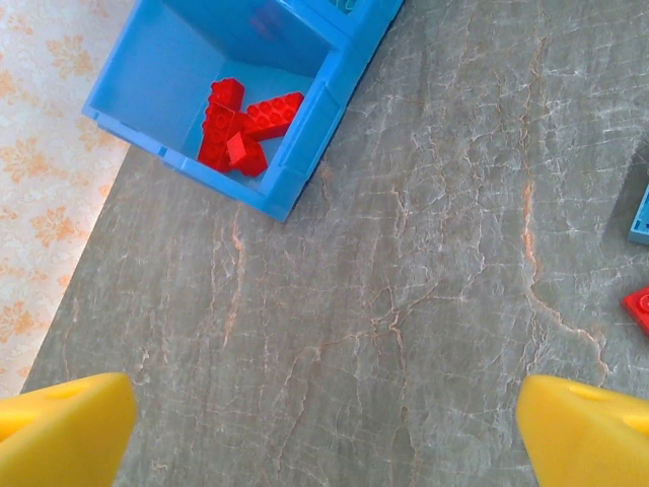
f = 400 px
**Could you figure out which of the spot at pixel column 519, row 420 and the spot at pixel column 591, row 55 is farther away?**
Of the two, the spot at pixel column 519, row 420 and the spot at pixel column 591, row 55, the farther is the spot at pixel column 591, row 55.

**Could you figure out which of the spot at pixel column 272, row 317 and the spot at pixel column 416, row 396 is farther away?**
Of the two, the spot at pixel column 272, row 317 and the spot at pixel column 416, row 396, the farther is the spot at pixel column 272, row 317.

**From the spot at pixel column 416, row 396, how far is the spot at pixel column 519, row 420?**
Between the spot at pixel column 416, row 396 and the spot at pixel column 519, row 420, the distance is 187 millimetres.

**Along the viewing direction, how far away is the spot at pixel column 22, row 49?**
By my estimate, the spot at pixel column 22, row 49 is 464 millimetres from the camera.

